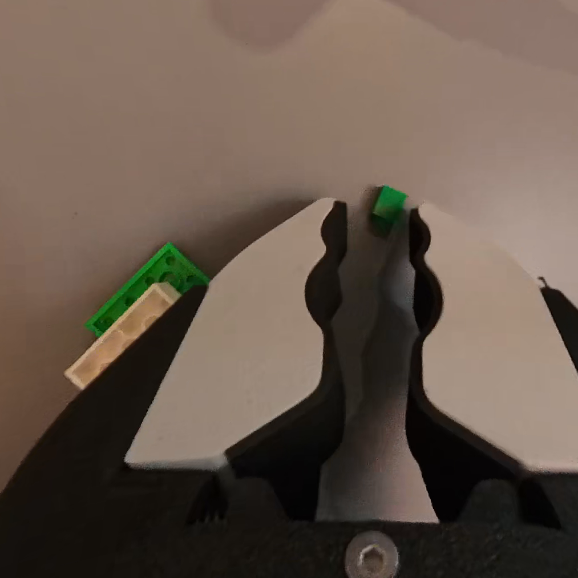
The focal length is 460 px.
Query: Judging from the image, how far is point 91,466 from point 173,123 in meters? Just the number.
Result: 0.104
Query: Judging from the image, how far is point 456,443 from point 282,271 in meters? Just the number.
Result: 0.049
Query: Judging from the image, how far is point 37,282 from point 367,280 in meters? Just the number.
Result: 0.096
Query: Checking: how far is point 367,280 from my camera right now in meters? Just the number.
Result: 0.147
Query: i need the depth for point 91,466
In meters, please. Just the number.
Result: 0.071
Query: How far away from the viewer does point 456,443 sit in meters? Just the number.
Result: 0.066
